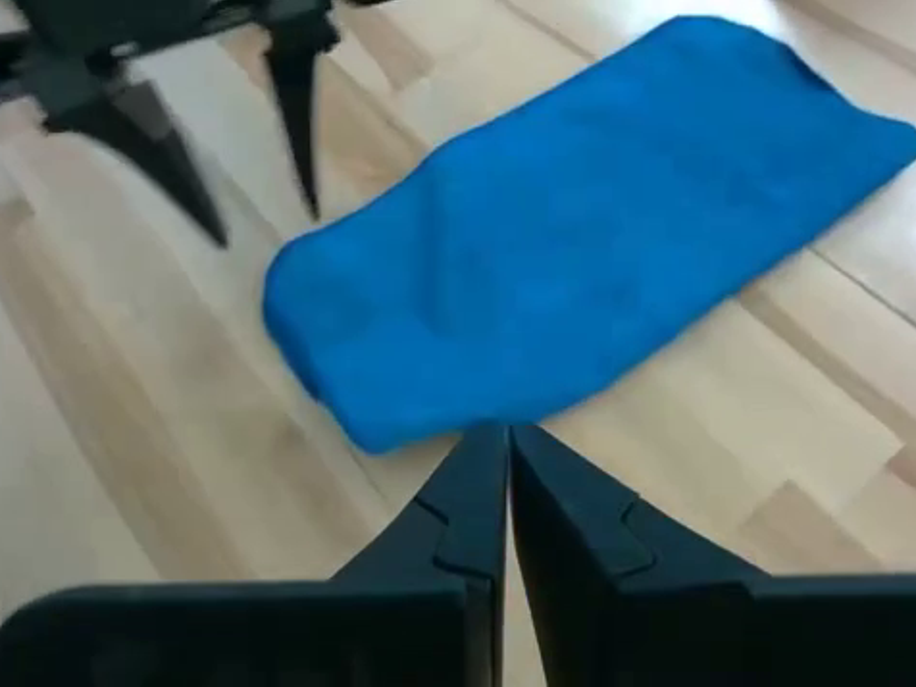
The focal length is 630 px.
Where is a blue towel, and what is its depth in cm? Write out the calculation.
Location: (474, 303)
Opposite edges: (318, 398), (819, 77)
Size in the image = sqrt((819 - 318)^2 + (398 - 77)^2) = 595 px
Actual size: about 28.8 cm
Depth = focal length * actual size / size in the image = 630 * 28.8 / 595 = 30.5 cm
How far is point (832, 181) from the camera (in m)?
0.286
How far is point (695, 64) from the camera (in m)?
0.320
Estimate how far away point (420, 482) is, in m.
0.250
